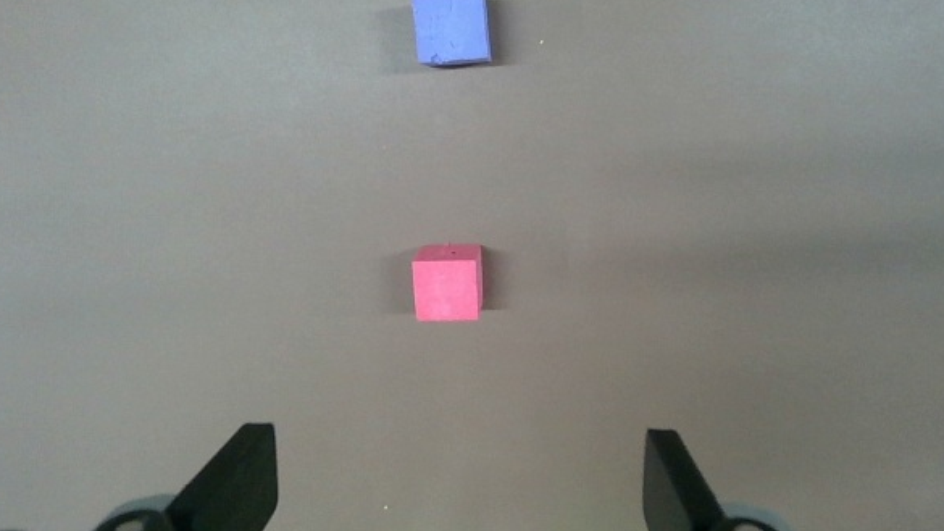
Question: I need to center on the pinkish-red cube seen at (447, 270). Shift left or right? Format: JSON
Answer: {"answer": "left"}

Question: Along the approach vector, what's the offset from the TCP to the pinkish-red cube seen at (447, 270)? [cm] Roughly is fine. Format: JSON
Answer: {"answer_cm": 42}

